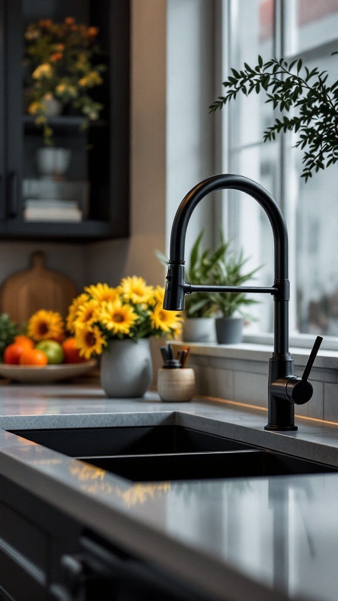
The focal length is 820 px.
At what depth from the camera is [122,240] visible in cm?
276

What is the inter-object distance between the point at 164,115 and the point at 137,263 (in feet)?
1.57

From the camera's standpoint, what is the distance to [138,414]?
1.84 m

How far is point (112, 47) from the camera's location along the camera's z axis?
2.67 meters

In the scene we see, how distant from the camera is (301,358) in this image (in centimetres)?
180

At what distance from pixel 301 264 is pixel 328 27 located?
1.99 ft

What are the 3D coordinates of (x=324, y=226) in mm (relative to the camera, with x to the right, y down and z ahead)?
(394, -186, 2076)

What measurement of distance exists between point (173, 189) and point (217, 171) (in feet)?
0.51

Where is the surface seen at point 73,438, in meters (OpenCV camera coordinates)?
(-0.21, 0.30, 1.79)

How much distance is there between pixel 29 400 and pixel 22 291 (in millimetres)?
902

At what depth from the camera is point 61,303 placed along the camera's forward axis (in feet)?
9.83

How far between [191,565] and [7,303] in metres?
2.28

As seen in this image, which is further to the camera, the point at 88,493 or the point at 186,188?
the point at 186,188

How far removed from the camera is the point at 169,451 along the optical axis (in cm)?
189

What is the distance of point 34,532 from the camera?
1.19 m

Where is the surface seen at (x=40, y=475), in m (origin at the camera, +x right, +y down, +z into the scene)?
(-0.18, 0.24, 1.15)

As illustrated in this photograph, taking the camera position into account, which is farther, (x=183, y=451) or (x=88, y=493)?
(x=183, y=451)

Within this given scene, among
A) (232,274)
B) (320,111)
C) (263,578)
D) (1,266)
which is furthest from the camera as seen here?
(1,266)

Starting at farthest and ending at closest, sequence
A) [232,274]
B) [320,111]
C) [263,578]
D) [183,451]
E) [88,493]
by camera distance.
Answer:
1. [232,274]
2. [183,451]
3. [320,111]
4. [88,493]
5. [263,578]

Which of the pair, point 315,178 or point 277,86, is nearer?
point 277,86

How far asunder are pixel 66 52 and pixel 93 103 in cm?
18

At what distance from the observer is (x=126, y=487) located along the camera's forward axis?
40.7 inches

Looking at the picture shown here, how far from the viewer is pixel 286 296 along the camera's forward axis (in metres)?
1.62
